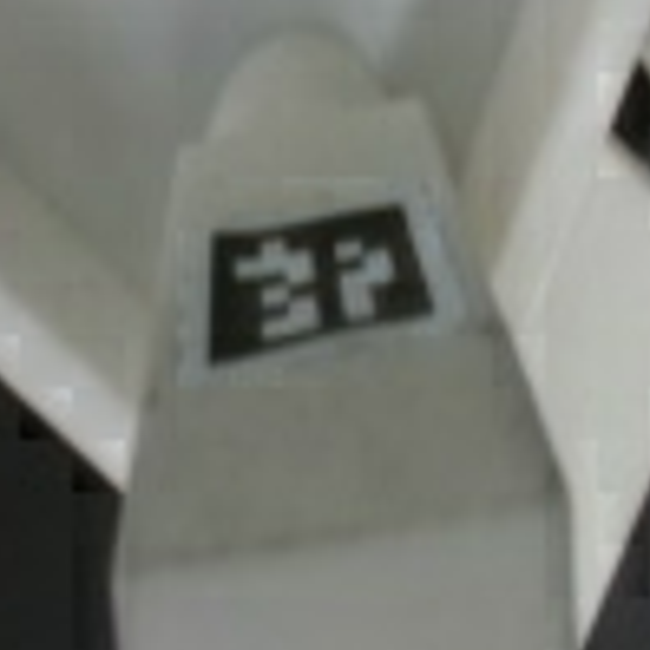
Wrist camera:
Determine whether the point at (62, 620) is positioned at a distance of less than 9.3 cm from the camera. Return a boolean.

false

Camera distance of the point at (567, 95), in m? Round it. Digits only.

0.13

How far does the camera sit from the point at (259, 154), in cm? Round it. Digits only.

12

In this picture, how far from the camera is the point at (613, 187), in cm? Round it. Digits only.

13

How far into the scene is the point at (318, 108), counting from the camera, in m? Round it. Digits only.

0.15

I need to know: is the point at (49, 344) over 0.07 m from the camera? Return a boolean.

true

